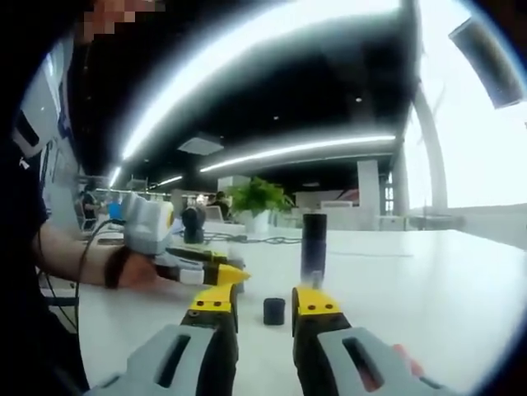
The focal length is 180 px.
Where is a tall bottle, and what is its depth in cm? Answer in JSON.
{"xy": [314, 246], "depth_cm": 21.8}
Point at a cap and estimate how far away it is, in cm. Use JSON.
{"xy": [274, 310], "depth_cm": 16.5}
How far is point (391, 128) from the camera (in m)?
2.982
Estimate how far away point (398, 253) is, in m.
0.406
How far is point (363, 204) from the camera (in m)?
4.702
